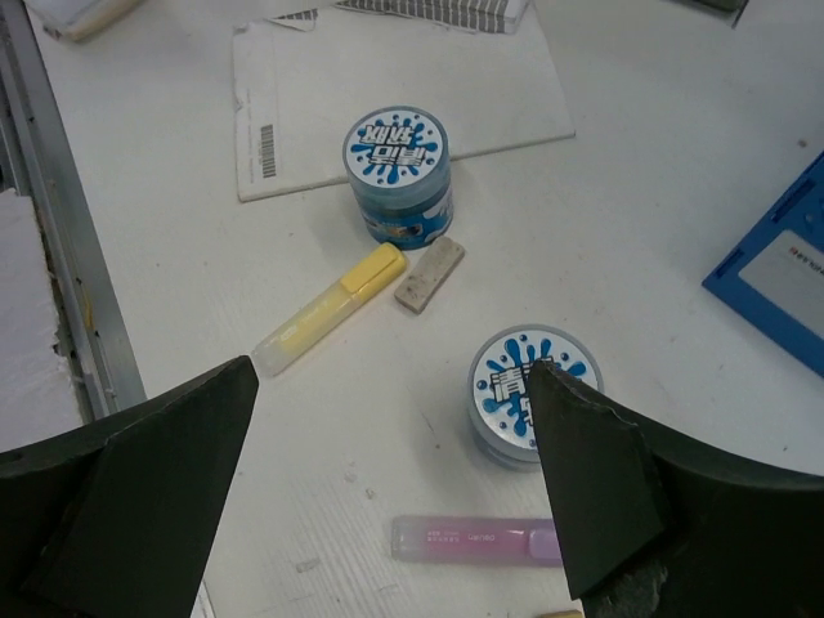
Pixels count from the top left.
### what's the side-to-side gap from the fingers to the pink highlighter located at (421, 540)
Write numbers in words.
right one centimetre

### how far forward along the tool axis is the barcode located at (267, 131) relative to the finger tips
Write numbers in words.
twenty-nine centimetres

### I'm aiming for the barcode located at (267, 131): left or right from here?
left

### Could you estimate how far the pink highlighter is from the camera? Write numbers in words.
twenty-eight centimetres

